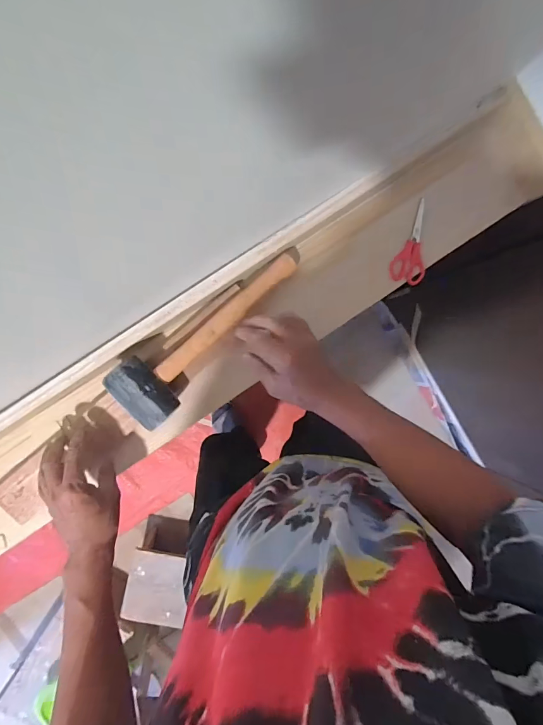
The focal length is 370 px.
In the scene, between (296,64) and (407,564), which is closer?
(407,564)

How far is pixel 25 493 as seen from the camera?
0.515 metres

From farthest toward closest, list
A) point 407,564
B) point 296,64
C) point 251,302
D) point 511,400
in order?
point 511,400 → point 296,64 → point 251,302 → point 407,564

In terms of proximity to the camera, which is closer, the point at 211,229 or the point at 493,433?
the point at 211,229

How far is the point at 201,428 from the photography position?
1.419 m

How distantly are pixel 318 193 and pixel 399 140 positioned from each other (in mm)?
147

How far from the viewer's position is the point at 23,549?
4.605ft

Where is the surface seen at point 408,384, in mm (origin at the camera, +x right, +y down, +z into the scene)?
(586, 99, 1596)

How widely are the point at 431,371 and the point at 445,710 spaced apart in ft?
4.255

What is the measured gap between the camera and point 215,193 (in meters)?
0.622

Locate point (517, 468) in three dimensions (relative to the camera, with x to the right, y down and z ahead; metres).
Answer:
(0.804, 0.352, 1.218)

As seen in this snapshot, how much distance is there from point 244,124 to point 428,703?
703 millimetres

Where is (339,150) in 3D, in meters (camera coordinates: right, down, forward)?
(0.114, -0.358, 0.645)

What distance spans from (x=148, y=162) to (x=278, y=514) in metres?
0.505

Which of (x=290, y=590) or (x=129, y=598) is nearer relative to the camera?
(x=290, y=590)

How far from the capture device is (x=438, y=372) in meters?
1.339

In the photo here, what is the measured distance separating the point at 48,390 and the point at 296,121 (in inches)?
22.24

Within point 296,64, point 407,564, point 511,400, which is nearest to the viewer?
point 407,564

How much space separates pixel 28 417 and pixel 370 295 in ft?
1.873

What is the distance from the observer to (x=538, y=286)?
945mm

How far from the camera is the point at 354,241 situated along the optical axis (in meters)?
0.665

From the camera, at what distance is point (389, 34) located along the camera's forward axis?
1.867ft

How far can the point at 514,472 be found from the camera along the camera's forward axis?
1232 mm
